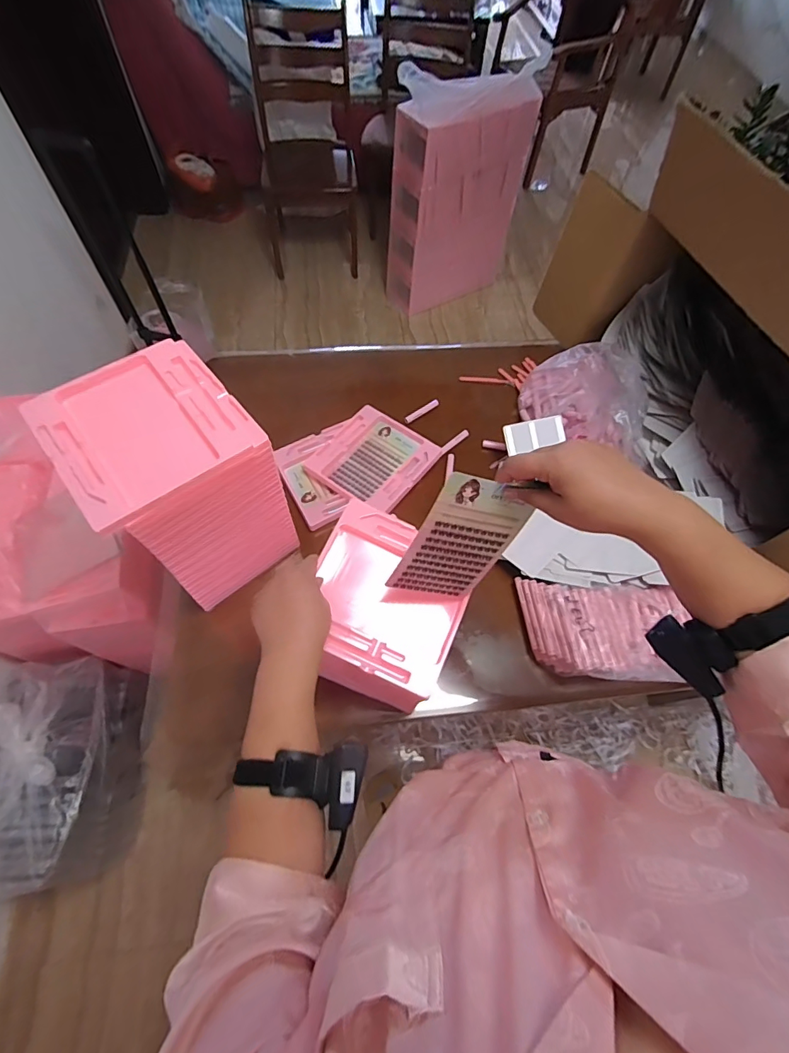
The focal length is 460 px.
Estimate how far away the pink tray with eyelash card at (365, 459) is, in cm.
87.2
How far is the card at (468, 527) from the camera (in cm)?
49.8
